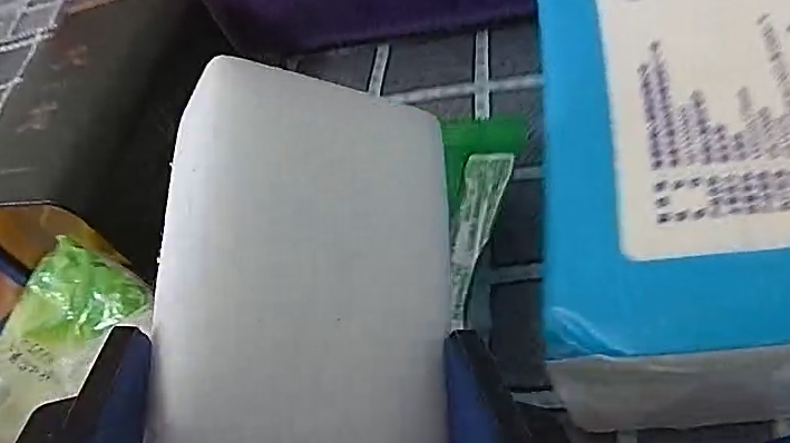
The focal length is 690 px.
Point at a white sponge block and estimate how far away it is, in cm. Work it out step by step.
Position in the image: (303, 264)
Edge pixels: (157, 280), (448, 301)
Apparent size = sqrt((448 - 157)^2 + (301 - 280)^2) = 292 px
Real size: about 4.9 cm
Depth = focal length * real size / apparent size = 690 * 4.9 / 292 = 11.6 cm
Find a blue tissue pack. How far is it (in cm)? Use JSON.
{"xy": [737, 258], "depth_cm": 11.4}
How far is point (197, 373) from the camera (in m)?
0.106
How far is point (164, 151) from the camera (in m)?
0.253
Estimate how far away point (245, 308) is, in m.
0.108
